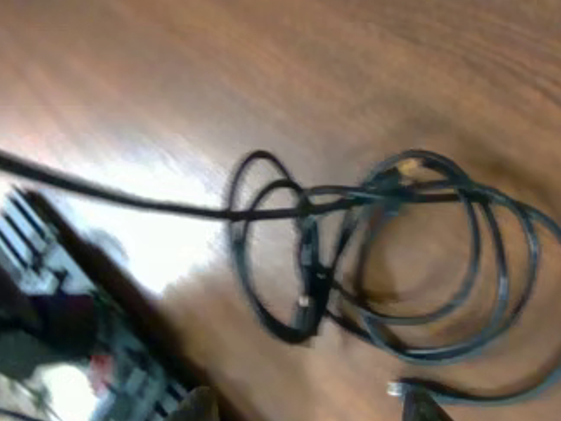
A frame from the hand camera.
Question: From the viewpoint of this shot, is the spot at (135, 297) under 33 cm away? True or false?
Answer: False

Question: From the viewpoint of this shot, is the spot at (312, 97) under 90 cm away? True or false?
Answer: True

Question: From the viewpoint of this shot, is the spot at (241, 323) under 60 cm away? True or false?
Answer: True

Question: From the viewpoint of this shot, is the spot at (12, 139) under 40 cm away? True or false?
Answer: False

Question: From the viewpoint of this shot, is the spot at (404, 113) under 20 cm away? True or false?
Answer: False

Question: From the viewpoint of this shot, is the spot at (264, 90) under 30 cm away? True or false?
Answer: False

